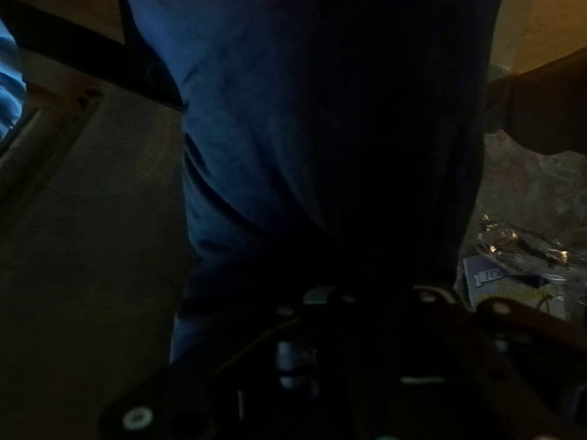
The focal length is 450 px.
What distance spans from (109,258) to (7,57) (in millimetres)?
540

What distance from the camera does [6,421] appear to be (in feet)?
3.014

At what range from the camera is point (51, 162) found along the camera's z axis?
91.7cm

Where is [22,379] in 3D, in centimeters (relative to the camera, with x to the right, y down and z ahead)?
(-56.9, 33.7, 92.9)

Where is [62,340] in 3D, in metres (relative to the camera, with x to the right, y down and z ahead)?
(-0.498, 0.258, 0.952)

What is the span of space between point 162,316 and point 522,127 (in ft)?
2.873

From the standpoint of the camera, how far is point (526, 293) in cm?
58.1

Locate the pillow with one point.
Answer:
(304, 140)

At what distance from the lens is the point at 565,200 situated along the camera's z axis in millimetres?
607

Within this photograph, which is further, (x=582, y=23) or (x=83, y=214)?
(x=582, y=23)

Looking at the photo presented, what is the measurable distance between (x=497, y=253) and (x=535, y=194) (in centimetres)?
13.8

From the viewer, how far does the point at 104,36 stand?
86.7 cm

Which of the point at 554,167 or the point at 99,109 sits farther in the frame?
the point at 99,109

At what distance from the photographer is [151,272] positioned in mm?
1001

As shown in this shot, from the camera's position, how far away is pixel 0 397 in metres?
0.915

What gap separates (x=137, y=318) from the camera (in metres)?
0.997

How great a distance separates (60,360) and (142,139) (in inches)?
20.03

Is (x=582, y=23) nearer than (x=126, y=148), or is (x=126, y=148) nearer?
(x=126, y=148)
